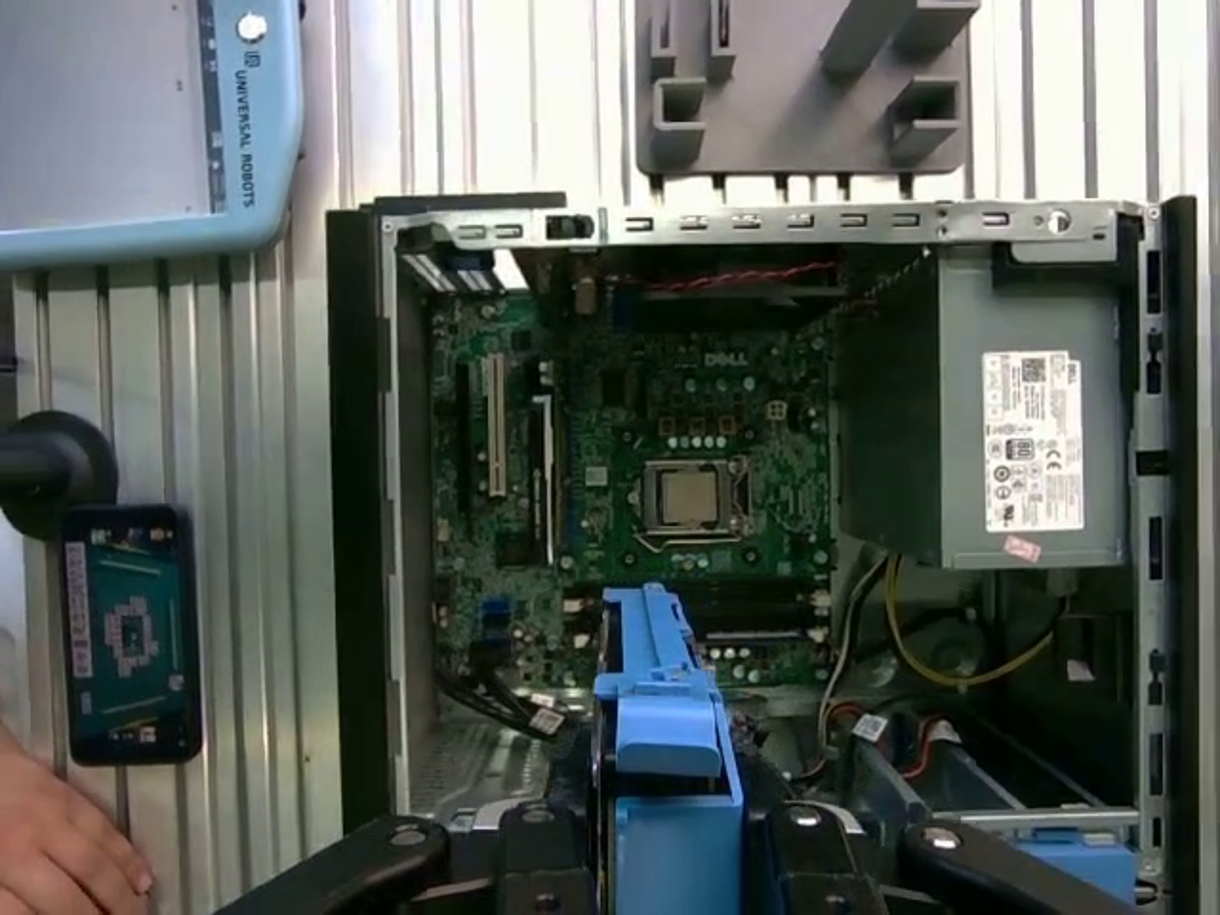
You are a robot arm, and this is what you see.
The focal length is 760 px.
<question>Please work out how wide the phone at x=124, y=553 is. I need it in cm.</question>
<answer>Around 8.3 centimetres, I'd say.</answer>
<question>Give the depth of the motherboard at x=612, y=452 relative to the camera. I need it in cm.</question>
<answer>Around 46.6 centimetres.</answer>
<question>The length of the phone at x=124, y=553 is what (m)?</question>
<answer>It comes to about 0.164 metres.</answer>
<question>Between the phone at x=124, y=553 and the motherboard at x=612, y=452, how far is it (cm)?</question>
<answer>Approximately 31.3 centimetres.</answer>
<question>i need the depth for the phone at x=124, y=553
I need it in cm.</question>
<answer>47.0 centimetres from the camera.</answer>
